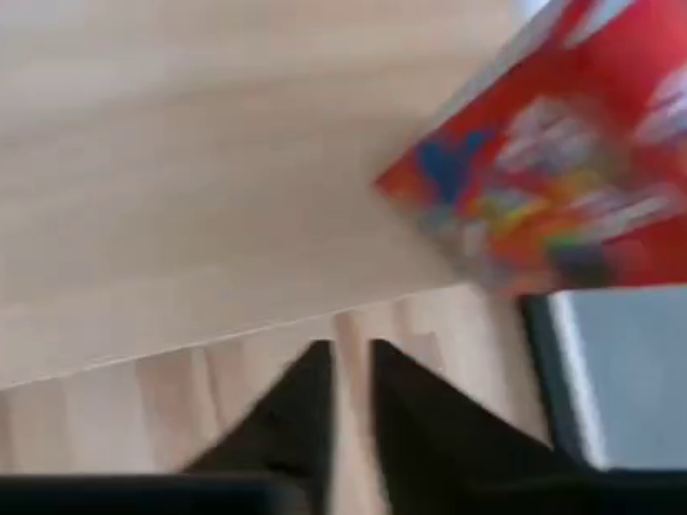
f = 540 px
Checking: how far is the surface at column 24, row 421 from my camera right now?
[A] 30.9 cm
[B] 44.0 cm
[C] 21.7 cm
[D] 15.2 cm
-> [A]
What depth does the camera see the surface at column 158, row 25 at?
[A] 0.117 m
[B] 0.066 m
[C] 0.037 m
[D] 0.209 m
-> [D]
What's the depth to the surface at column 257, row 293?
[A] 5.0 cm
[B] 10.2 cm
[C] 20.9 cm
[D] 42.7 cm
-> [C]
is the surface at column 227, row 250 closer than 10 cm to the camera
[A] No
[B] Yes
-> [A]
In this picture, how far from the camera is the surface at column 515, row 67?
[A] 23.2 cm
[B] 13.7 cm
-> [B]
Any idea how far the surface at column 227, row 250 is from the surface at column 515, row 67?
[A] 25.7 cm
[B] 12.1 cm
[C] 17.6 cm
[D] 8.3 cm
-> [B]
